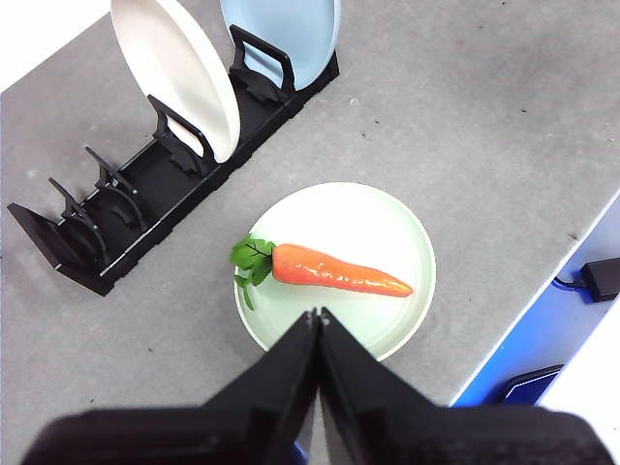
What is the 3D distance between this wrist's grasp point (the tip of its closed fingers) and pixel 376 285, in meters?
0.30

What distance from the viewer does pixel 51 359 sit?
47.7 centimetres

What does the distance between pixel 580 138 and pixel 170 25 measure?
0.44m

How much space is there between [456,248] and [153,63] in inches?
15.80

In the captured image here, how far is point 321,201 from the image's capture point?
48.9 cm

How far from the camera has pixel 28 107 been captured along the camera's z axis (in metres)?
0.68

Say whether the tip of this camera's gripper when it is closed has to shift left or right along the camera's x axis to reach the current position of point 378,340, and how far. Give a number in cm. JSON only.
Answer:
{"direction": "right", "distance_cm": 5.7}

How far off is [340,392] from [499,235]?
0.41 meters

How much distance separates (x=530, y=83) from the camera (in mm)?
526

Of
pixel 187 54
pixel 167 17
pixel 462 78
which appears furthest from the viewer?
pixel 462 78

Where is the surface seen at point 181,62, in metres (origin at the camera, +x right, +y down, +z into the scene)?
(-0.147, -0.186, 0.481)

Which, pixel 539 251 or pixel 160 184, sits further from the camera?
pixel 160 184

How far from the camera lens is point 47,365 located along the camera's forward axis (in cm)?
47.5

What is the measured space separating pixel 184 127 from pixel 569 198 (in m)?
0.42

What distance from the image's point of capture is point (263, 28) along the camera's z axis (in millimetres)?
561

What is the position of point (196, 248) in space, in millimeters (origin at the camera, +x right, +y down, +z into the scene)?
(-140, 18, 510)

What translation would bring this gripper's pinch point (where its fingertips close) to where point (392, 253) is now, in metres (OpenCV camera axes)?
(0.078, -0.006, 0.317)

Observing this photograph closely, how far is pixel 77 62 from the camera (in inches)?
27.96

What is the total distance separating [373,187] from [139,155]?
11.85 inches

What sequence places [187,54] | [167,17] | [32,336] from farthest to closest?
1. [32,336]
2. [187,54]
3. [167,17]

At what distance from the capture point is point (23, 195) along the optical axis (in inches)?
23.59

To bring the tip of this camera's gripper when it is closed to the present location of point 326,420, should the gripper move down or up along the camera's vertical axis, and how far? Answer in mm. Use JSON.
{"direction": "down", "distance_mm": 19}

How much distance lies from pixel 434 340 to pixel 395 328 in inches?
1.53

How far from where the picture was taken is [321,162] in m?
0.53

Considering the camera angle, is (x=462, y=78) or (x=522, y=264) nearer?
(x=522, y=264)

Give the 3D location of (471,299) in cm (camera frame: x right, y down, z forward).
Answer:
(14.8, 6.4, 42.5)

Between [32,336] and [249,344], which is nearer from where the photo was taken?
[249,344]
